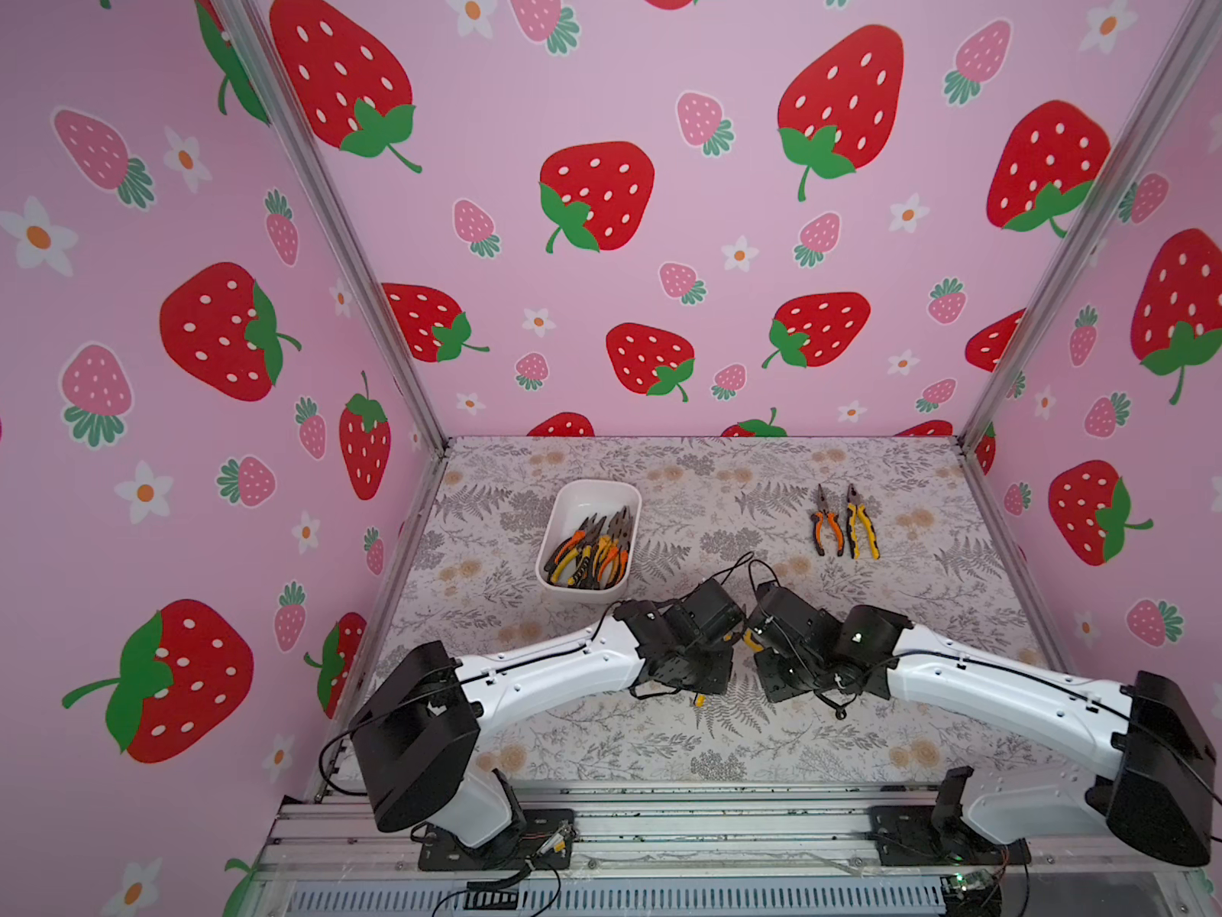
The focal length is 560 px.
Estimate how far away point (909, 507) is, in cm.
112.2
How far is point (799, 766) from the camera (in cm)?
81.7
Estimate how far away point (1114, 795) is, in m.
0.426
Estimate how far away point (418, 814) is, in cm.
44.8
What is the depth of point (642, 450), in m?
1.217
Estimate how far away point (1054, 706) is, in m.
0.454
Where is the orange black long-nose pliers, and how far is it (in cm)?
(824, 513), 109.4 cm
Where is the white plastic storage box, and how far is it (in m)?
(573, 502), 1.079 m
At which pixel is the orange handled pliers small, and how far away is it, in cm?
(618, 547), 101.8 cm
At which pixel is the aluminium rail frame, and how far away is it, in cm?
(760, 851), 74.6 cm
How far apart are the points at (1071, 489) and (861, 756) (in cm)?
58.0
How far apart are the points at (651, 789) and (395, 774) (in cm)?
48.5
